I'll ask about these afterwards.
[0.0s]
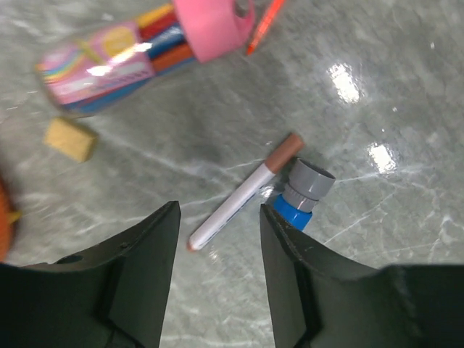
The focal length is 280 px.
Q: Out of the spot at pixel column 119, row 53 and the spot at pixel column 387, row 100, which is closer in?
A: the spot at pixel column 119, row 53
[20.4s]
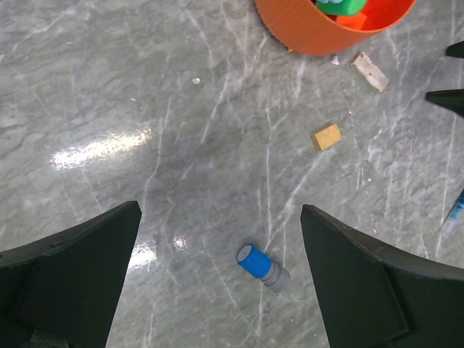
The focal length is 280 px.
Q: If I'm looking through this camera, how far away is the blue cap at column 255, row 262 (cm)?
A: 30.9 cm
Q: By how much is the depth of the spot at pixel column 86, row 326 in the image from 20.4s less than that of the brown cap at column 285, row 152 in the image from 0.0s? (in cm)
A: 10.3 cm
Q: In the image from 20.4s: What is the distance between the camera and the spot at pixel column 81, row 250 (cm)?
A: 9.3 cm
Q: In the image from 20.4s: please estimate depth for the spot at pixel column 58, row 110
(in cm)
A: 26.9 cm
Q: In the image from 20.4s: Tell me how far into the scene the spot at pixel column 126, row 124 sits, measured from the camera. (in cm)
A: 28.7 cm
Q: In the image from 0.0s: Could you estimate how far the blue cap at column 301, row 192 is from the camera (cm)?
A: 18.9 cm
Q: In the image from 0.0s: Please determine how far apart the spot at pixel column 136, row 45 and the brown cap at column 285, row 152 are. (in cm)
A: 11.6 cm
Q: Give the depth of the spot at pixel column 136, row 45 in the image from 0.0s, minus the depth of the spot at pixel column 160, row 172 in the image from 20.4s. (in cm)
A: -14.1 cm
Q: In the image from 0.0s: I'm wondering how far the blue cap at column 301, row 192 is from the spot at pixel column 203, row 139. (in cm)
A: 8.1 cm
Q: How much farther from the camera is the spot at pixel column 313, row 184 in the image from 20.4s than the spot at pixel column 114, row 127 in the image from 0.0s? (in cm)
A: 13.7 cm
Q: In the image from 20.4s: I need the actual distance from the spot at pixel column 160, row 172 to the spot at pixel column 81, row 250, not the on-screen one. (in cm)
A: 21.1 cm
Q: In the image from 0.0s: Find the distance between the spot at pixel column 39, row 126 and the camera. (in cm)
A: 22.1 cm
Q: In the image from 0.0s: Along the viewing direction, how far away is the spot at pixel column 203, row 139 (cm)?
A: 21.2 cm
